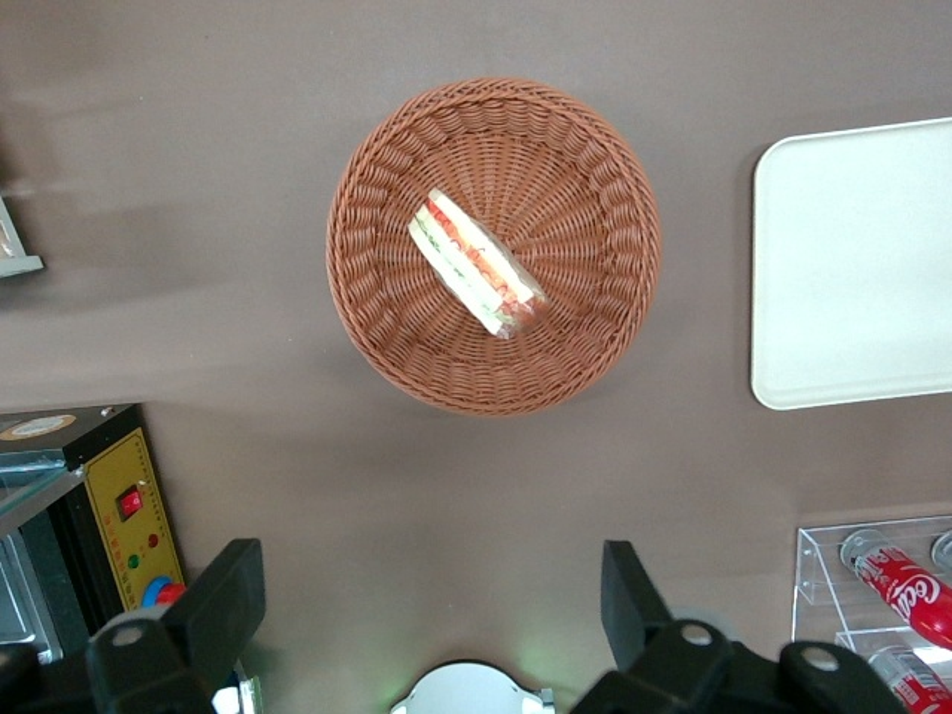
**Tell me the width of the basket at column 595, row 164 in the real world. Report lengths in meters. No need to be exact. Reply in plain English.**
That'd be about 0.29m.

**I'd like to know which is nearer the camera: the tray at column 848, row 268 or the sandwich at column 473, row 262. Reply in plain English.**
The sandwich is closer.

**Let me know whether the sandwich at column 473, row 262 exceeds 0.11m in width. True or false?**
False.

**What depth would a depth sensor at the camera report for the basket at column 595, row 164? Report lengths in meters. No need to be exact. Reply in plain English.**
Approximately 0.50m.

